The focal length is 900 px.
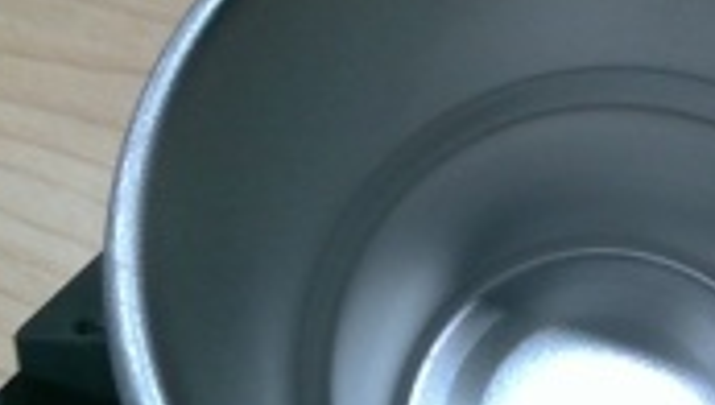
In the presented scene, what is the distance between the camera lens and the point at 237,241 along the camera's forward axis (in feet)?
0.24

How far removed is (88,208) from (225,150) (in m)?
0.13

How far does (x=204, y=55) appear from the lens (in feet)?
0.22

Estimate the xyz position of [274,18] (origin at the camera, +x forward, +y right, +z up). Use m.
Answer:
(0.071, -0.006, 0.014)

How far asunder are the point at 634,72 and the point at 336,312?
38 millimetres

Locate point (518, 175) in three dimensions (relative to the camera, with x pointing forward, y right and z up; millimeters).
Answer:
(97, 18, 3)

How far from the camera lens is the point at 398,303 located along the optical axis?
3.92 inches

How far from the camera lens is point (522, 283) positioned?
0.11 meters

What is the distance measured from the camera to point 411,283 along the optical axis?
10.0cm

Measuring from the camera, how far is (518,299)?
11.0 centimetres

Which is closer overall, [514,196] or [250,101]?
[250,101]

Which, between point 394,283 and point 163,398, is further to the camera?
point 394,283

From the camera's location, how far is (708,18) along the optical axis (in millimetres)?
80

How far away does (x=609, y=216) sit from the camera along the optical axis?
0.10 m

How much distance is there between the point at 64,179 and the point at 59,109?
0.058 feet

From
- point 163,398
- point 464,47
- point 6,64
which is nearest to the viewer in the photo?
point 163,398

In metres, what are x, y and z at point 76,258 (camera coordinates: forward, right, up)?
(0.185, -0.051, -0.010)

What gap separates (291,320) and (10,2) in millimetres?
167

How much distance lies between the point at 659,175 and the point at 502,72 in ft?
0.07

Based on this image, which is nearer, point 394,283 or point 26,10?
point 394,283

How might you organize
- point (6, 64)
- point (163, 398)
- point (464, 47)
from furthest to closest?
point (6, 64) → point (464, 47) → point (163, 398)

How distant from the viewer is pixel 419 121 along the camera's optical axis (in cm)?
8.8
